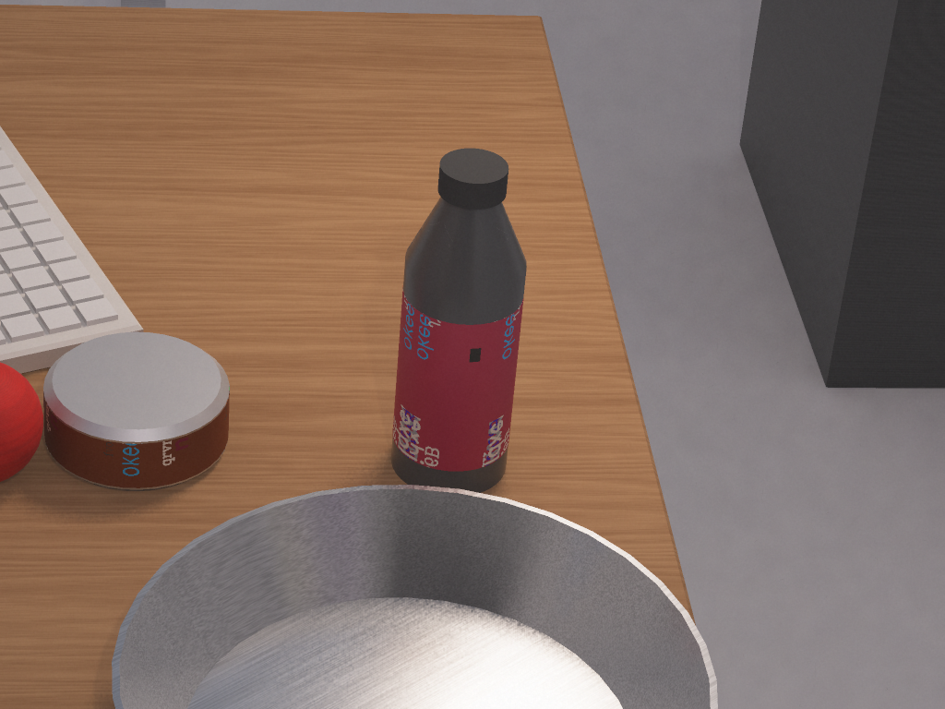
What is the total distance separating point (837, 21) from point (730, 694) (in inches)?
26.16

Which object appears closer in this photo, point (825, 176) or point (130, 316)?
point (130, 316)

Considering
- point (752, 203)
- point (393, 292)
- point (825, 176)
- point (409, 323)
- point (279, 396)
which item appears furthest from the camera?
point (752, 203)

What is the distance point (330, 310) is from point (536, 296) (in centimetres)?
10.8

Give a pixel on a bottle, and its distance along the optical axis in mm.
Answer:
(460,331), 1141 mm

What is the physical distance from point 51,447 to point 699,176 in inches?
62.33

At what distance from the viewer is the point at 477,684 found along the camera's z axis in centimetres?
108.4

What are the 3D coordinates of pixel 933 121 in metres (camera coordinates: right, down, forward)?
(0.397, -0.201, 2.236)

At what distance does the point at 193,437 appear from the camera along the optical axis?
1171mm

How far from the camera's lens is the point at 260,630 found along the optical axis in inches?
43.39

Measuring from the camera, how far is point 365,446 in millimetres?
1221

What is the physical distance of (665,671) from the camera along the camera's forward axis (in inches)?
41.89

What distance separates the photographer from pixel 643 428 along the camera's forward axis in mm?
1249

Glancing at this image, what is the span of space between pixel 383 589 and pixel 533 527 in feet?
0.233

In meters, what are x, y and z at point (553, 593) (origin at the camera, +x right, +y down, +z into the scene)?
(0.035, 0.102, 1.112)

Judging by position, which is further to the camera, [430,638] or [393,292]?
[393,292]

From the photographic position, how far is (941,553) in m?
2.206

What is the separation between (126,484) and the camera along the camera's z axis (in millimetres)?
1172
